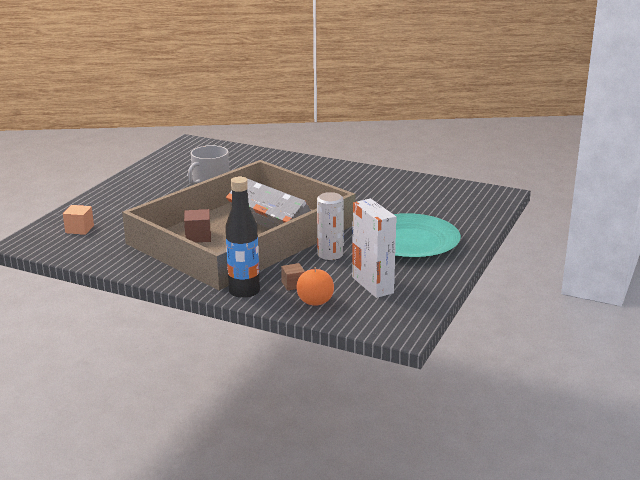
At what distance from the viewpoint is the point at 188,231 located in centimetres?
197.6

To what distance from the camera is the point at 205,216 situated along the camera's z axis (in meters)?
1.983

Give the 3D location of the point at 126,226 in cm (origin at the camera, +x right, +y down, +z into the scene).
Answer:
(-40.7, -2.8, 196.8)

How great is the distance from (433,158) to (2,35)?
201.8cm

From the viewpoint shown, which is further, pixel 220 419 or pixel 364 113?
pixel 364 113

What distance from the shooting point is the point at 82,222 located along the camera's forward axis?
2023 mm

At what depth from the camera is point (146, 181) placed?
2.301 m

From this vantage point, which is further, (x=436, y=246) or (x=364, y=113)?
(x=364, y=113)

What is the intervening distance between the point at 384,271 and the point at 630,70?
4.120ft

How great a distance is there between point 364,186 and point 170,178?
48.2 cm

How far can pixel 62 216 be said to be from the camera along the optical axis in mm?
2121

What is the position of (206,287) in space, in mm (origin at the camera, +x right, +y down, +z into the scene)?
(-221, 93, 1821)

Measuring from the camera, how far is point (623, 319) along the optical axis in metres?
2.857

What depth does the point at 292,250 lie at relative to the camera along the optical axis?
1.938 meters

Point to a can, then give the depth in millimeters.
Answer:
[330, 226], 1877 millimeters

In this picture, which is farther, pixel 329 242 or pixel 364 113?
pixel 364 113

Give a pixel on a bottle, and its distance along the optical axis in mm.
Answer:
(242,243), 1733 mm

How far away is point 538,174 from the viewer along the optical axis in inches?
153.43

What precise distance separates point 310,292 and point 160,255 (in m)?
0.370
